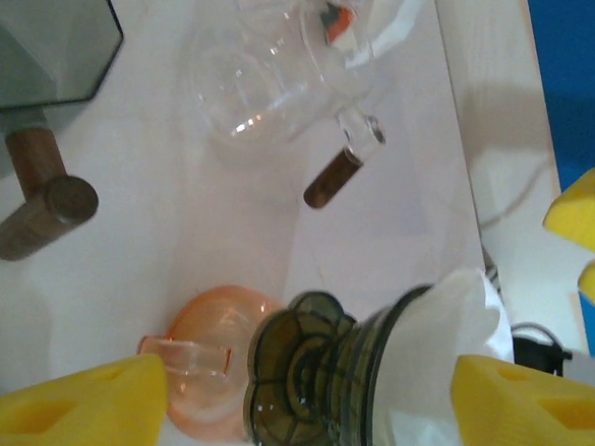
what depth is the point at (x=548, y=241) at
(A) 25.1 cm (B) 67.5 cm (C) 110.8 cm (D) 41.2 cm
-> B
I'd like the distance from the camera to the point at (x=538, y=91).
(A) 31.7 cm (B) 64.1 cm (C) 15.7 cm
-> B
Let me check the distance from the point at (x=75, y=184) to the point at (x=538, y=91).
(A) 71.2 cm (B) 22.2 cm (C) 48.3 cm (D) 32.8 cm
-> A
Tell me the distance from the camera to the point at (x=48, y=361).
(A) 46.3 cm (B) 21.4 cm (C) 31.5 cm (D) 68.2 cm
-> B
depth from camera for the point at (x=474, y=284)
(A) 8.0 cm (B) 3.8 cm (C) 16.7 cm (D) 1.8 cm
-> C
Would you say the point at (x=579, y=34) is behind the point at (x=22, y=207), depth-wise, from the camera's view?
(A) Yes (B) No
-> A
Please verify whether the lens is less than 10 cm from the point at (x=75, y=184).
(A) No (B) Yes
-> A
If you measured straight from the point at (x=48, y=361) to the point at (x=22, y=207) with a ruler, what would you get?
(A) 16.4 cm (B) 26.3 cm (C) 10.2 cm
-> C
